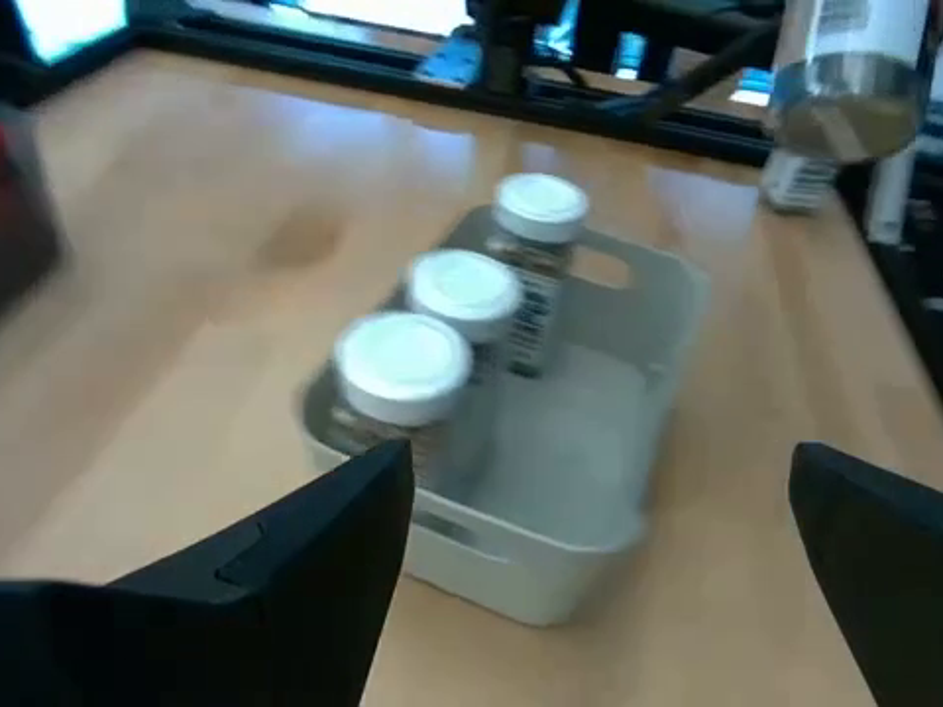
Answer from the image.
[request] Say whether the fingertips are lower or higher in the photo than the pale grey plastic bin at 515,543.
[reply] In the photo, the fingertips appear higher than the pale grey plastic bin at 515,543.
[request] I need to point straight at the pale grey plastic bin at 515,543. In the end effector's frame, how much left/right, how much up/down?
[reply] Go 15 millimetres left and 82 millimetres down.
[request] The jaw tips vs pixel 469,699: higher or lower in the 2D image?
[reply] The jaw tips are higher in the 2D image.
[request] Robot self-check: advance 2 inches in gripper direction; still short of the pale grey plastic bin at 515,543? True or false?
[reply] True.
